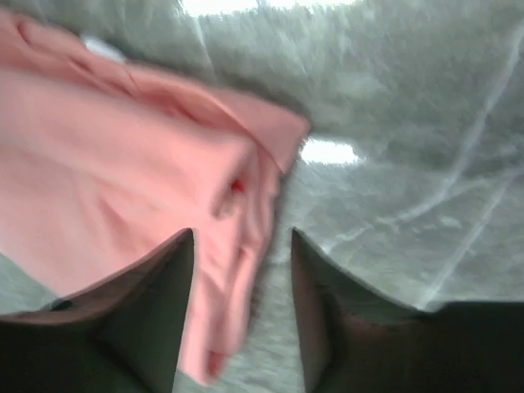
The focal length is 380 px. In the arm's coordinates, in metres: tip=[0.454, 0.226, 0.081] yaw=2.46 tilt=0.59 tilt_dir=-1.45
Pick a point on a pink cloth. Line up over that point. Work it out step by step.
Pink cloth: pixel (88, 155)
Where the gripper would land: (297, 177)
Error right in the picture ≈ -0.088 m
Error up in the picture ≈ 0.018 m
Picture right, in the arm's axes = (cos(yaw), sin(yaw)) = (cos(2.46), sin(2.46)) = (-0.777, 0.630)
Picture up, in the arm's axes = (-sin(yaw), cos(yaw)) = (-0.630, -0.777)
Move = error right × picture right + error up × picture up = -0.088 × (-0.777, 0.630) + 0.018 × (-0.630, -0.777) = (0.057, -0.069) m
Target = tip + move = (0.454, 0.226) + (0.057, -0.069) = (0.511, 0.157) m
Distance to move = √(0.057² + (-0.069)²) = 0.089 m
Lined up before moving (within 0.02 m)? 0.089 ≥ 0.02, so no
